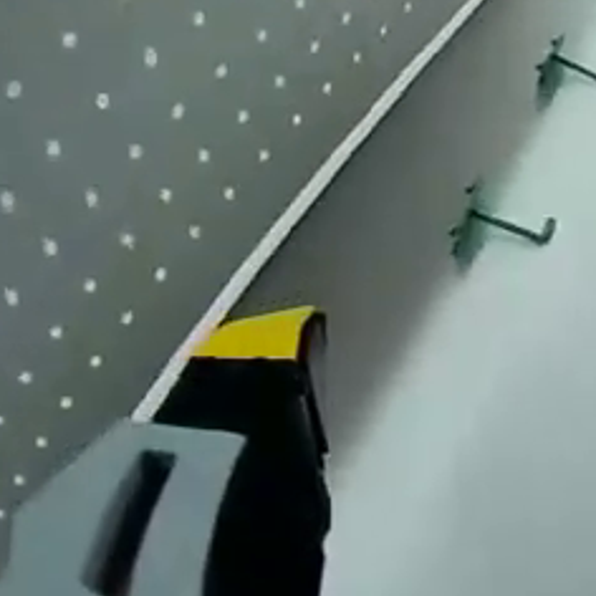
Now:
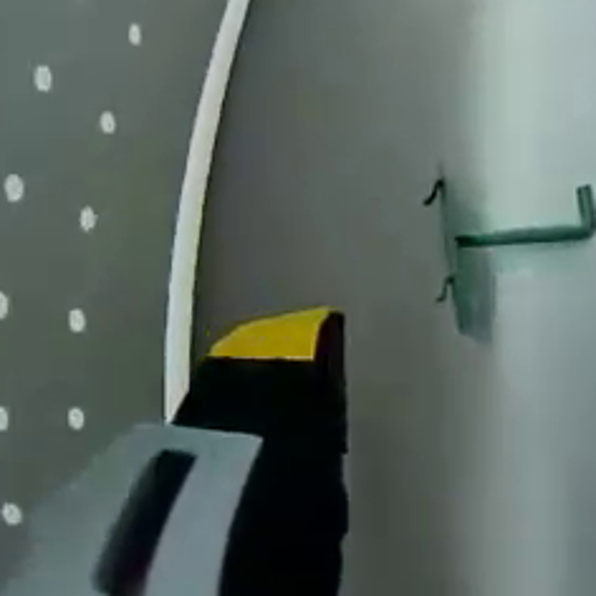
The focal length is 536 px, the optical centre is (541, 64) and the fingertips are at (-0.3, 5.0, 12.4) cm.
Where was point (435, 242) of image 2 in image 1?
[461, 211]
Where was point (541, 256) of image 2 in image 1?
[512, 241]
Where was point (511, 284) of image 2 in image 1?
[489, 248]
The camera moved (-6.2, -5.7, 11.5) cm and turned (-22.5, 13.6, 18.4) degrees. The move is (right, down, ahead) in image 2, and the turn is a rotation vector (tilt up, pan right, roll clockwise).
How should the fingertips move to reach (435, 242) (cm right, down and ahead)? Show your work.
Same point in image 1: (461, 211)
Lens distortion: small
Corrected for the turn = (461, 211) rotated by (22.5, -13.6, -18.4) degrees = (349, 40)
Shift in y = 40 - 242 = -202 px
Pixels from centre = 40 - 64 = -24 px
Depth = (focal length × move down - pixels from centre × move ahead) / shift = (536 × (-5.7) - (-24) × 11.5) / (-202) = (-3055.2 - (-276)) / (-202) = -2779.2 / (-202) = 13.8 cm
Right of the camera ≈ -2.9 cm
Down from the camera ≈ 4.8 cm
From the fingertips = (right, down, depth) - fingertips = (-2.9, 4.8, 13.8) - (-0.3, 5.0, 12.4) = (-2.6, -0.2, 1.4) cm
Would the fingertips close on that exact spot? maybe
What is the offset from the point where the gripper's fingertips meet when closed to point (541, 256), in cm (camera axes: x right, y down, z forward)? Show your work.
Same point in image 1: (512, 241)
Lens distortion: small
Corrected for the turn = (512, 241) rotated by (22.5, -13.6, -18.4) degrees = (410, 50)
Shift in y = 50 - 256 = -206 px
Pixels from centre = 50 - 64 = -14 px
Depth = (focal length × move down - pixels from centre × move ahead) / shift = (536 × (-5.7) - (-14) × 11.5) / (-206) = (-3055.2 - (-161)) / (-206) = -2894.2 / (-206) = 14.0 cm
Right of the camera ≈ 0.0 cm
Down from the camera ≈ 5.3 cm
From the fingertips = (right, down, depth) - fingertips = (0.0, 5.3, 14.0) - (-0.3, 5.0, 12.4) = (0.3, 0.3, 1.6) cm
Would the fingertips close on that exact spot? no
